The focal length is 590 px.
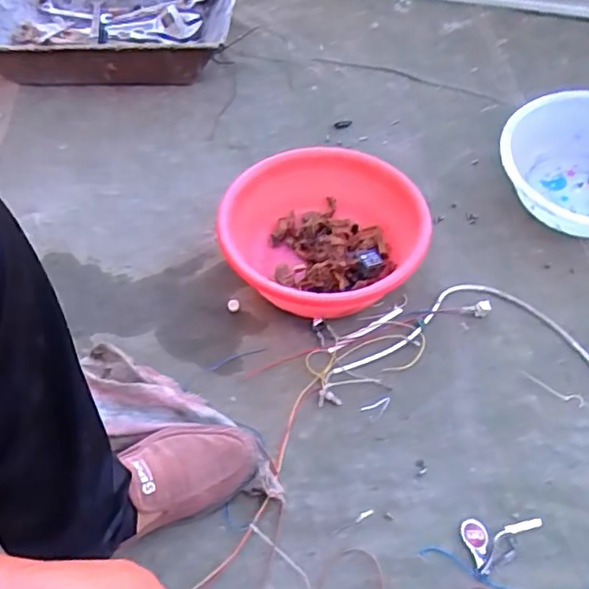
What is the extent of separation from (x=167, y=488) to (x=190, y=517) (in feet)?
0.194

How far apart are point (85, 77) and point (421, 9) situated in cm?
60.4

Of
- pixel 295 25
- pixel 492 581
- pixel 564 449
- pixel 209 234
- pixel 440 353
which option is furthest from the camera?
pixel 295 25

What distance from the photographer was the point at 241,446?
644mm

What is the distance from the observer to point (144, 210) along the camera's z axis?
89.6 centimetres

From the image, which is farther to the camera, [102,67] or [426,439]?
[102,67]

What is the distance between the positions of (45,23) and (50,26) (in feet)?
0.144

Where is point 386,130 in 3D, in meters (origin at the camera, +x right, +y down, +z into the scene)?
(0.144, -0.257, 0.926)

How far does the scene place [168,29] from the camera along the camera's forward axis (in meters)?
1.084

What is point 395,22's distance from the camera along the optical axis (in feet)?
3.442

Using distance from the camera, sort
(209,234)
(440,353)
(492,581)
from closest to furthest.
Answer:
1. (492,581)
2. (440,353)
3. (209,234)

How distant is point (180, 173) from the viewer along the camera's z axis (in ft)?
3.048

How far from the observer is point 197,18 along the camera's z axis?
109.1 cm

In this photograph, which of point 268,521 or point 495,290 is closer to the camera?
point 268,521

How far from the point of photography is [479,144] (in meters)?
0.886

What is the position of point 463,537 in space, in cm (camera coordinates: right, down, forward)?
(17.2, 24.8, 60.4)

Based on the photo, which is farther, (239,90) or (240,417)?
(239,90)

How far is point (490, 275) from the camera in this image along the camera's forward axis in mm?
776

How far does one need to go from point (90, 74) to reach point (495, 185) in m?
0.700

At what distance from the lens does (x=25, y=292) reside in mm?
402

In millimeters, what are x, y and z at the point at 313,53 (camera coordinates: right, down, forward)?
(32, -419, 1029)

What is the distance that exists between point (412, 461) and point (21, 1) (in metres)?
1.148

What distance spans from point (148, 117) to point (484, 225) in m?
0.581
